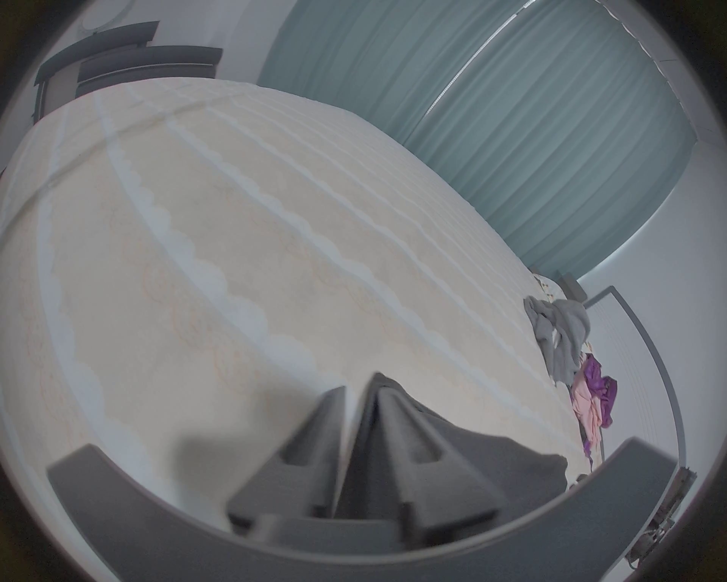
### Is the surface at (x=219, y=205) more than 6 centimetres from where the picture was taken?
Yes.

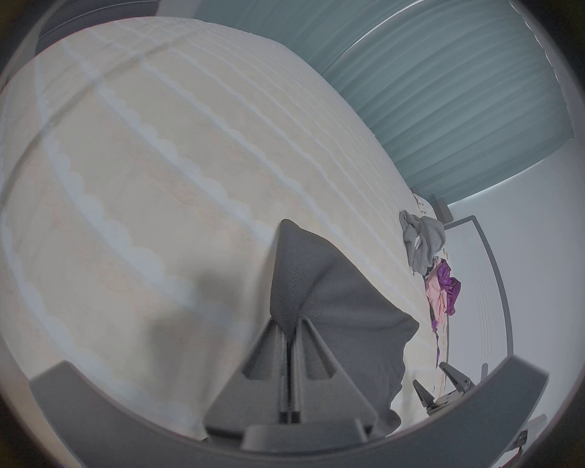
### Is the surface at (x=423, y=208) more than 60 centimetres from where the picture was taken?
Yes.

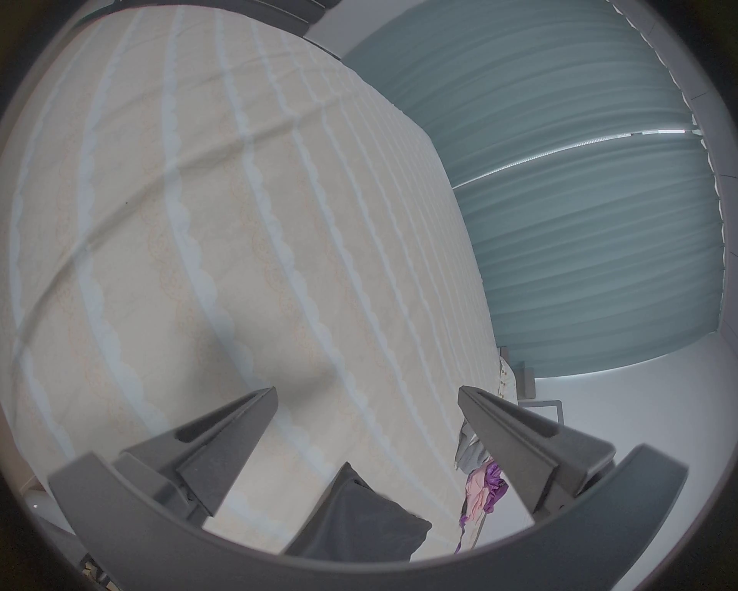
### Is the surface at (x=224, y=334) more than 8 centimetres from where the picture was taken?
Yes.

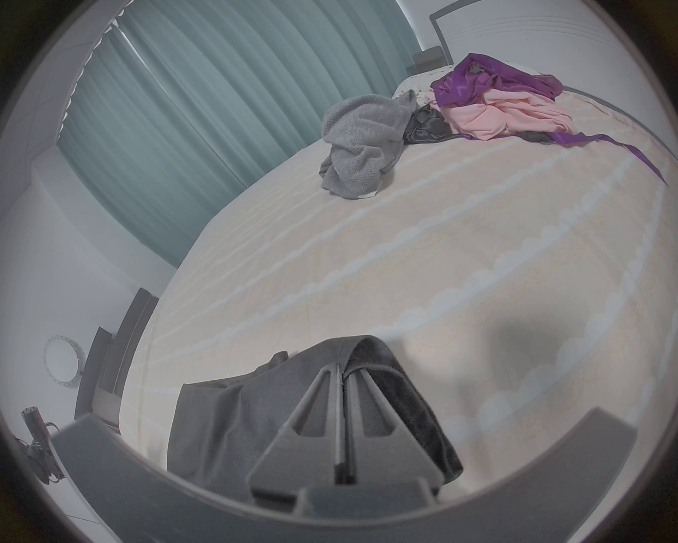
### Is the surface at (x=405, y=210) more than 10 centimetres from where the picture was taken?
Yes.

